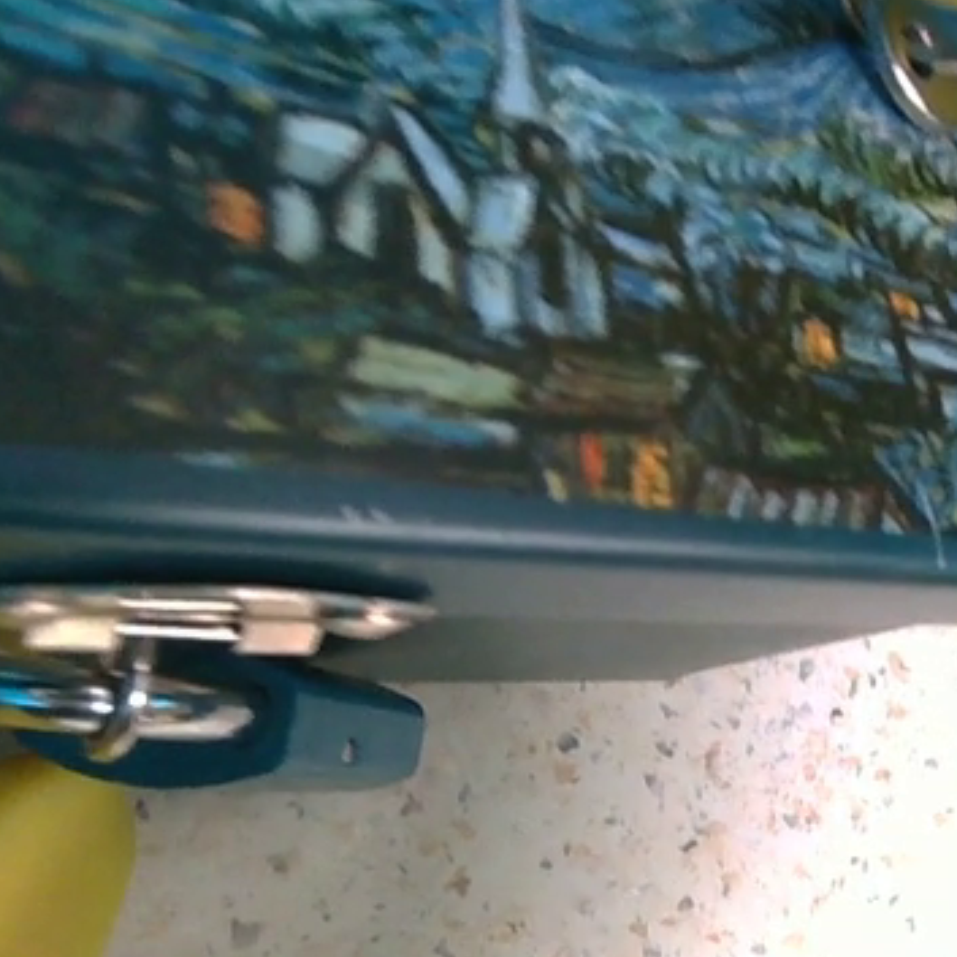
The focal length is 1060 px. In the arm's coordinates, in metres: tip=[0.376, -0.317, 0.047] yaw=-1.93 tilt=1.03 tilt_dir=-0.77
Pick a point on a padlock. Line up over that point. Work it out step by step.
Padlock: at (291, 727)
Going straight down, the gripper lands at: (448, 827)
Error right in the image ≈ -0.030 m
Error up in the image ≈ 0.004 m
Image right, in the arm's axes = (cos(yaw), sin(yaw)) = (cos(-1.93), sin(-1.93)) = (-0.352, -0.936)
Image up, in the arm's axes = (-sin(yaw), cos(yaw)) = (0.936, -0.352)
Move = error right × image right + error up × image up = -0.030 × (-0.352, -0.936) + 0.004 × (0.936, -0.352) = (0.014, 0.027) m
Goal = tip + move = (0.376, -0.317) + (0.014, 0.027) = (0.390, -0.290) m
Distance to move = √(0.014² + 0.027²) = 0.030 m
Lined up to begin with (within 0.02 m)? 0.030 ≥ 0.02, so no
